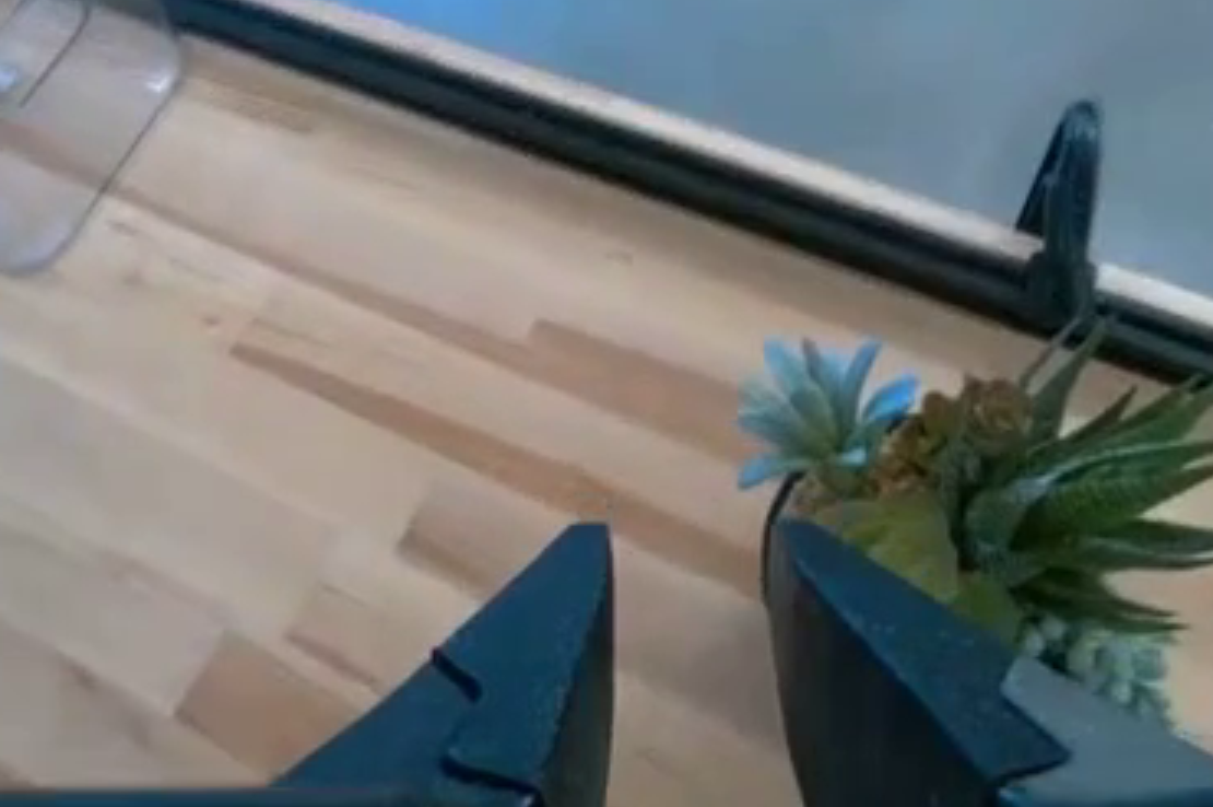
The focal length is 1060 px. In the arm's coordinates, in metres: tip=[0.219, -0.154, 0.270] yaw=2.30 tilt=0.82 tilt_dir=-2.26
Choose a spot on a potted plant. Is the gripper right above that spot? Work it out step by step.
Potted plant: pixel (991, 483)
Where the gripper would land: (761, 797)
Gap right in the image ≈ 0.070 m
Gap up in the image ≈ 0.074 m
Image right, in the arm's axes = (cos(yaw), sin(yaw)) = (cos(2.30), sin(2.30)) = (-0.666, 0.746)
Image up, in the arm's axes = (-sin(yaw), cos(yaw)) = (-0.746, -0.666)
Move = gap right * image right + gap up * image up = 0.070 * (-0.666, 0.746) + 0.074 * (-0.746, -0.666) = (-0.102, 0.003) m
New position = tip + move = (0.219, -0.154) + (-0.102, 0.003) = (0.117, -0.151) m
Length of the move = sqrt((-0.102)^2 + 0.003^2) = 0.102 m
Lined up (within 0.02 m)? 0.102 >= 0.02, so no
